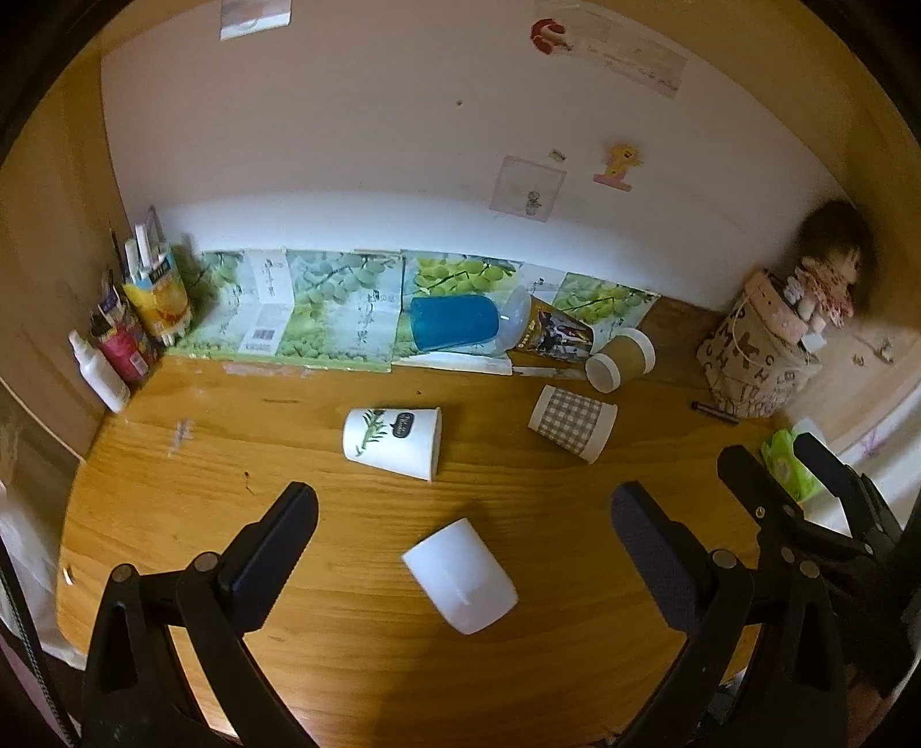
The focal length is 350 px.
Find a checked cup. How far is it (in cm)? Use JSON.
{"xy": [573, 423], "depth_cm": 34.8}
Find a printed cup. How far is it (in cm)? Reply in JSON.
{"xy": [559, 334], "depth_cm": 41.9}
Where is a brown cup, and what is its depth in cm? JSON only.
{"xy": [622, 357], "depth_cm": 42.0}
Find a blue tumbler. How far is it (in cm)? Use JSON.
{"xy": [455, 323], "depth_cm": 42.8}
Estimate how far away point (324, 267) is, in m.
0.41
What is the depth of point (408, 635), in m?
0.25
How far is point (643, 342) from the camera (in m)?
0.43
